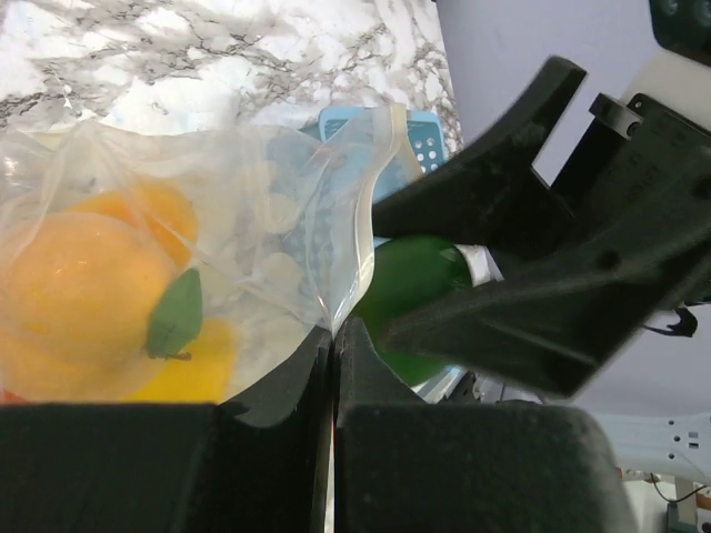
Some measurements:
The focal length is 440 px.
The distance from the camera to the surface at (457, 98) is 74.8 centimeters.
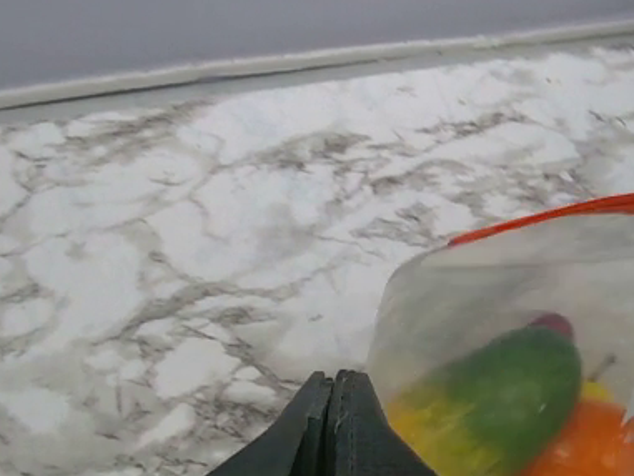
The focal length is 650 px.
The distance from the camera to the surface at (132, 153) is 55.4 centimeters.
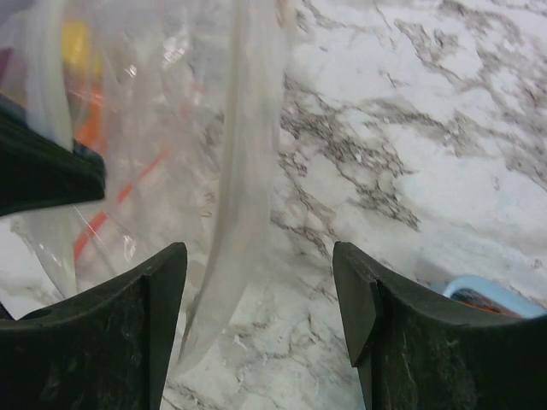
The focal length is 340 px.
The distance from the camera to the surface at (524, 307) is 22.0 centimeters.
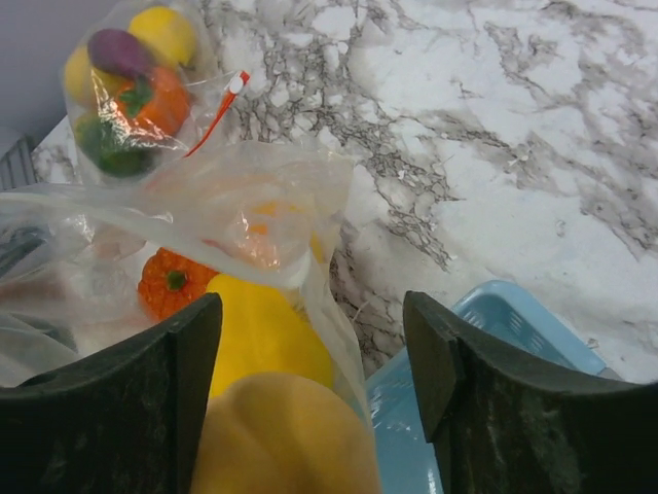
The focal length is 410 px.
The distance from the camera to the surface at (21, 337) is 47.3 centimeters.
